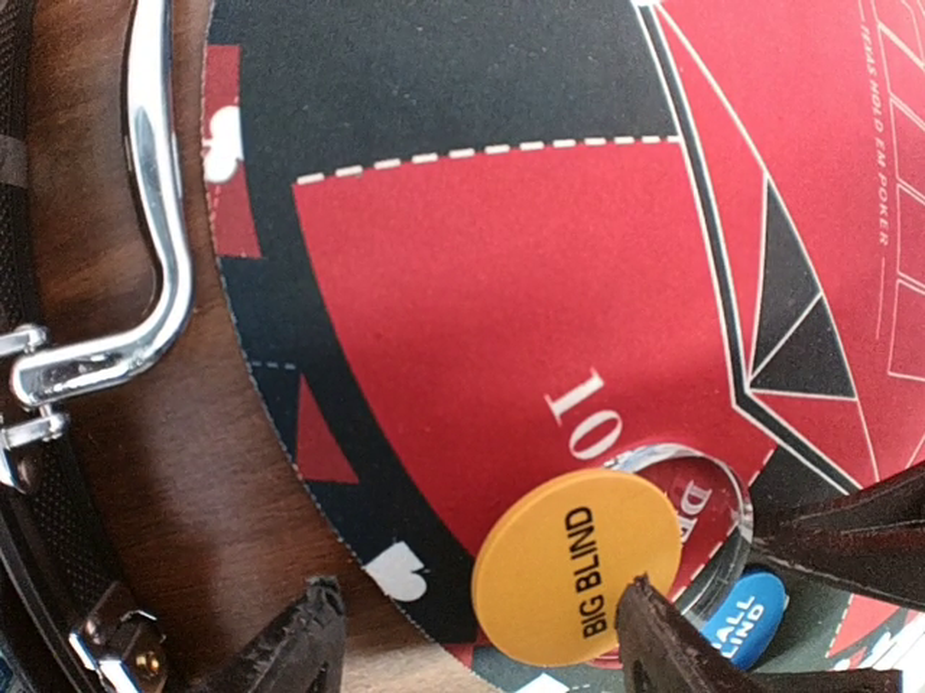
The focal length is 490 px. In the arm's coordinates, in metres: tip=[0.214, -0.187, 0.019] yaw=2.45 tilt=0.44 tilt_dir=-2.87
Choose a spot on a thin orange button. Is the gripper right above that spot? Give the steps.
Thin orange button: pixel (557, 563)
Spot straight below the gripper: (481, 610)
Error right in the picture: about 0.015 m
Error up in the picture: about 0.011 m
Picture right, in the arm's axes = (cos(yaw), sin(yaw)) = (cos(2.45), sin(2.45)) = (-0.770, 0.638)
Picture up, in the arm's axes = (-sin(yaw), cos(yaw)) = (-0.638, -0.770)
Move = error right * picture right + error up * picture up = 0.015 * (-0.770, 0.638) + 0.011 * (-0.638, -0.770) = (-0.019, 0.001) m
New position = tip + move = (0.214, -0.187) + (-0.019, 0.001) = (0.195, -0.186) m
Distance to move = sqrt((-0.019)^2 + 0.001^2) = 0.019 m
Lined up (within 0.02 m)? 0.019 < 0.02, so yes
